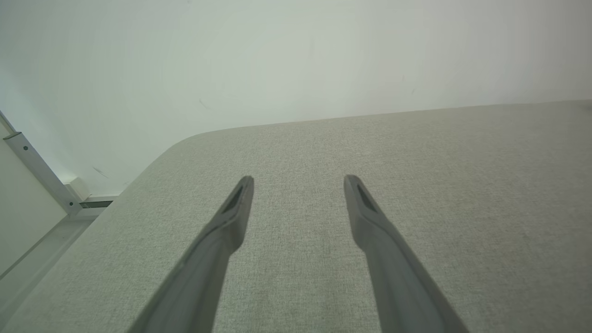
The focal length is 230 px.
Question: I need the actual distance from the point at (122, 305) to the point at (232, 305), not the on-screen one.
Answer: About 0.101 m.

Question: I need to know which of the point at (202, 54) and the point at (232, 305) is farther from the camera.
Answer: The point at (202, 54).

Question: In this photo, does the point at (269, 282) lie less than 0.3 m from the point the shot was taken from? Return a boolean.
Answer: True

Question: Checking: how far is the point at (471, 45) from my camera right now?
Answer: About 0.539 m.

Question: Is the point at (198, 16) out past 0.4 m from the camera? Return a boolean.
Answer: True

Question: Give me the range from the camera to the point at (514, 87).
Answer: About 0.586 m.

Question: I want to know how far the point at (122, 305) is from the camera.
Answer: About 0.190 m.

